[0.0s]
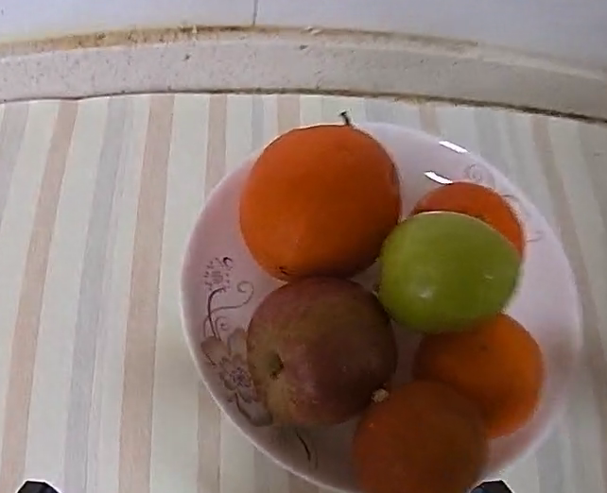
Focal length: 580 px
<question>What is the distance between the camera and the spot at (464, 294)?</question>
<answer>approximately 0.228 m</answer>
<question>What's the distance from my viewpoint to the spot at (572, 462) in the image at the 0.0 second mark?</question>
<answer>approximately 0.280 m</answer>
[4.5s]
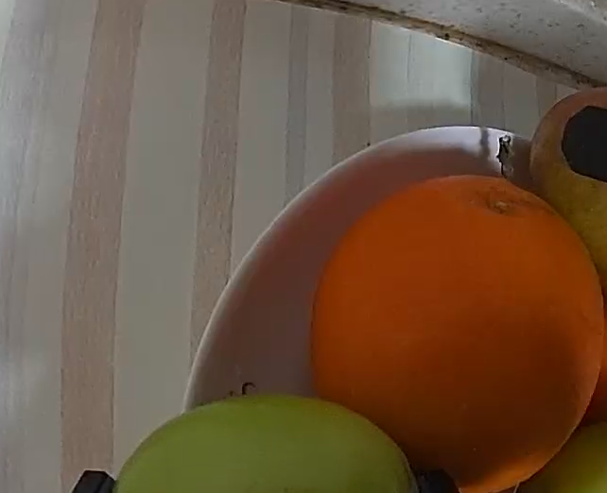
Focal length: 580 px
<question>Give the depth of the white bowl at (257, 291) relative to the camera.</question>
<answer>approximately 0.146 m</answer>
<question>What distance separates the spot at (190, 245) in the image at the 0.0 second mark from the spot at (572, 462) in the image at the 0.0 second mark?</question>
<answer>approximately 0.236 m</answer>
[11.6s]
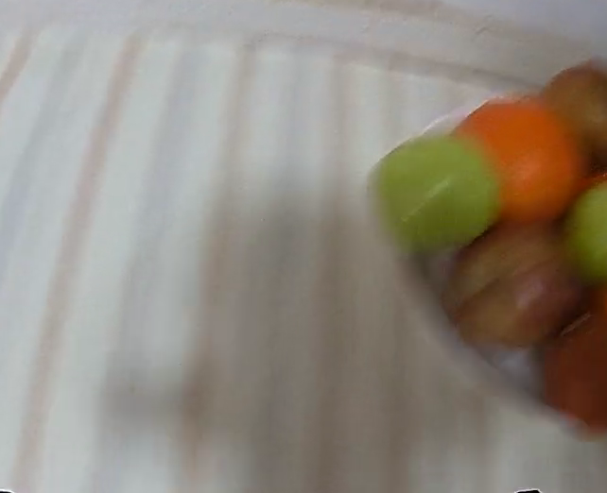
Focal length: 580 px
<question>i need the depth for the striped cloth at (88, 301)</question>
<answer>approximately 0.291 m</answer>
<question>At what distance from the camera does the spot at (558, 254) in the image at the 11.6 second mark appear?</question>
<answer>approximately 0.271 m</answer>
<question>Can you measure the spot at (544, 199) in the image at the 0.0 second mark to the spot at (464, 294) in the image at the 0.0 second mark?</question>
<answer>approximately 0.173 m</answer>
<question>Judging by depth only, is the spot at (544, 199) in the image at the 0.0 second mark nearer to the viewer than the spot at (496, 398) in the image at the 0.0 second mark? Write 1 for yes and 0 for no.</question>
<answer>0</answer>
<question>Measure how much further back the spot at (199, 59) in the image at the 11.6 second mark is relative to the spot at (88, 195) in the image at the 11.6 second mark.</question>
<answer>approximately 0.062 m</answer>
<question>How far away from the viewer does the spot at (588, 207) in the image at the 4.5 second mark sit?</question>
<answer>approximately 0.143 m</answer>
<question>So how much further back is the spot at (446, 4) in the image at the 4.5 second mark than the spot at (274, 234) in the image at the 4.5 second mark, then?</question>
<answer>approximately 0.051 m</answer>
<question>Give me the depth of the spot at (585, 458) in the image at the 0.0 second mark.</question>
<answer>approximately 0.281 m</answer>
